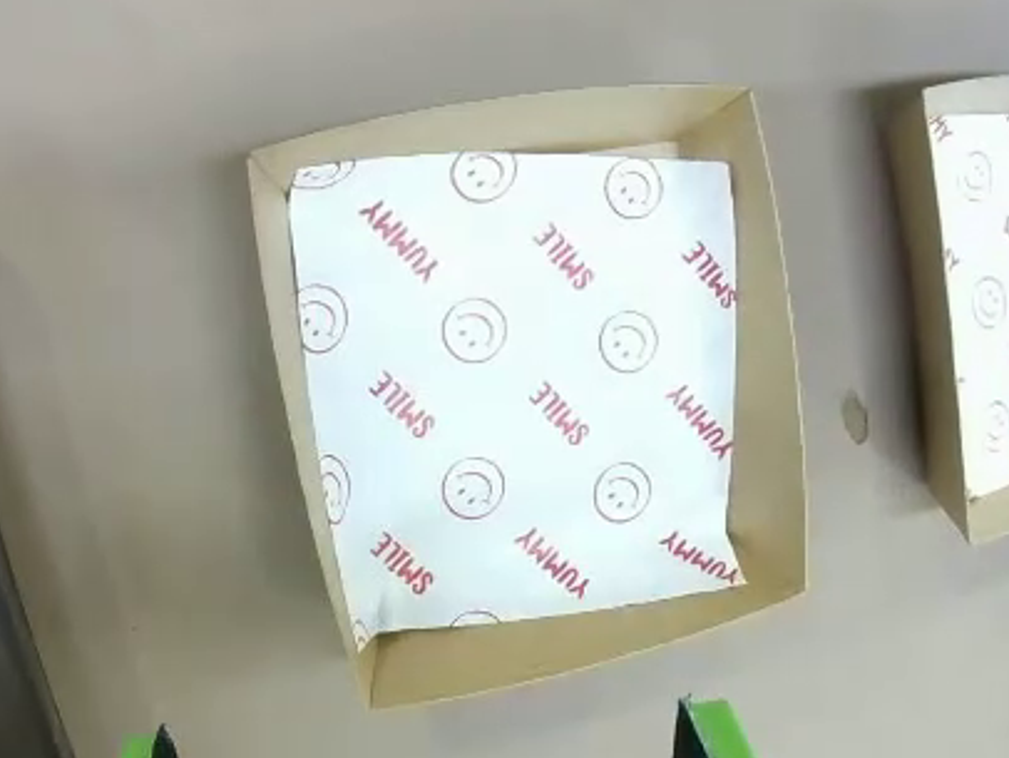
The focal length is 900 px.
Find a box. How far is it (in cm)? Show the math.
Position in the image: (647, 120)
Endpoints: (494, 101), (592, 664)
Span in pixels = sqrt((592 - 494)^2 + (664 - 101)^2) = 571 px
Real span: about 15.3 cm
Distance = focal length * real span / span in pixels = 900 * 15.3 / 571 = 24.1 cm
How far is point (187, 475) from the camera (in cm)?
23.8
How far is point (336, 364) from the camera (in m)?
0.236
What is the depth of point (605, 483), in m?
0.257
